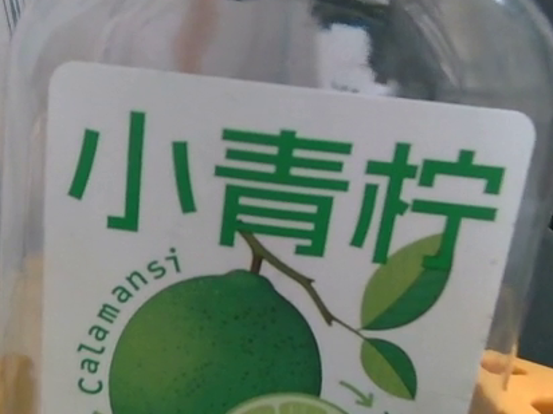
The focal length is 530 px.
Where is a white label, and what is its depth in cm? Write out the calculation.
Position in the image: (274, 256)
Opposite edges: (44, 282), (495, 304)
Size in pixels = sqrt((495 - 44)**2 + (304 - 282)**2) = 452 px
Physical size ~ 5.3 cm
Distance = focal length * physical size / size in pixels = 530 * 5.3 / 452 = 6.2 cm
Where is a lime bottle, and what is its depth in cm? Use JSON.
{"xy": [286, 113], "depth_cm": 5.8}
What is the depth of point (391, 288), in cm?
6.0
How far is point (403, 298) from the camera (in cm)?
6.1
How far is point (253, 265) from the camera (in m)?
0.06
